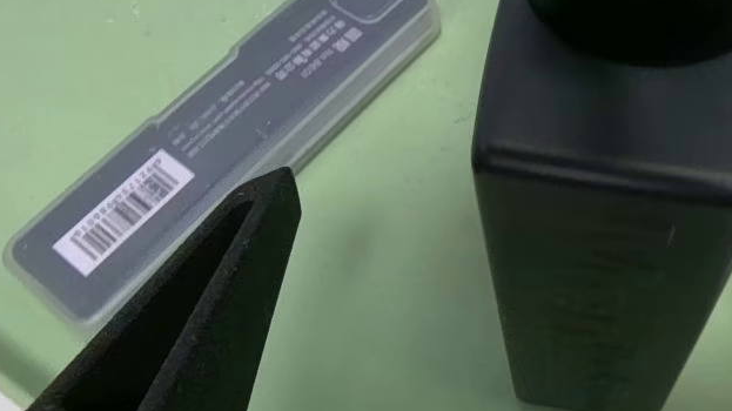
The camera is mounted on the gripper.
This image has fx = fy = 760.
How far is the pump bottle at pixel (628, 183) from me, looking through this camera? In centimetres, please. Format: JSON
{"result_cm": 7.8}

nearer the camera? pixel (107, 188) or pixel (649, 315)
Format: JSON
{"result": "pixel (649, 315)"}

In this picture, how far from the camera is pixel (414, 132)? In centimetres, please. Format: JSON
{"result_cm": 21.2}

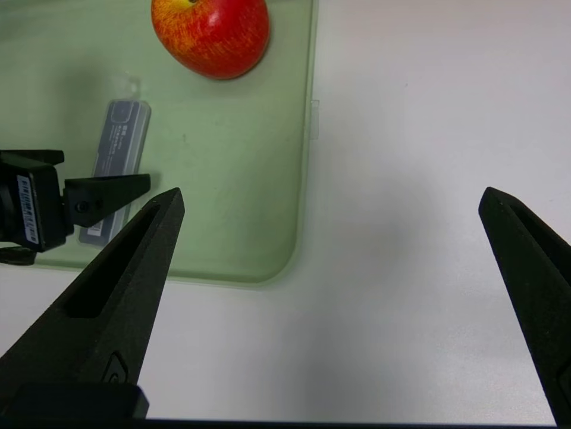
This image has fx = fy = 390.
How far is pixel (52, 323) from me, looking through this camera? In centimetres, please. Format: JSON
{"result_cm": 7.1}

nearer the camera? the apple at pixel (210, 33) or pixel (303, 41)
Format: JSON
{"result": "apple at pixel (210, 33)"}

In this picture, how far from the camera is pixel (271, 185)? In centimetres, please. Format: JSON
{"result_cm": 28.8}

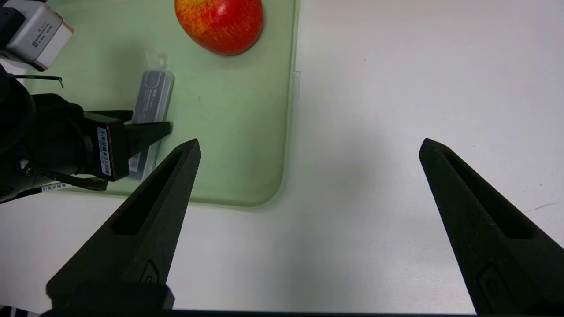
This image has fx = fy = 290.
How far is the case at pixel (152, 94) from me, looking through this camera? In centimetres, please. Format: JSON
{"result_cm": 31.5}

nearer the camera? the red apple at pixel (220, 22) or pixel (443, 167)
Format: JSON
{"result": "pixel (443, 167)"}

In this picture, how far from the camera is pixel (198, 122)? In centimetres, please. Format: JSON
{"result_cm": 30.9}

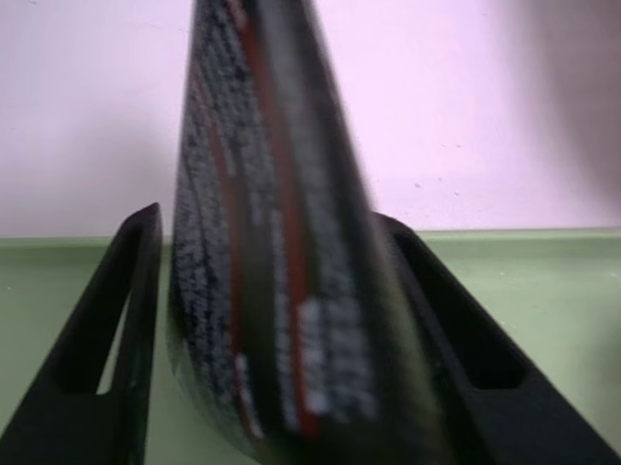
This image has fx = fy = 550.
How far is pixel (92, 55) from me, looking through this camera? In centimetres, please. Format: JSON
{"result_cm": 20.5}

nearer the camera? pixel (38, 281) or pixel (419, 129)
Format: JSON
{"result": "pixel (38, 281)"}

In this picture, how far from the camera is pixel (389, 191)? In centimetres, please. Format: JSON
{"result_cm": 18.5}

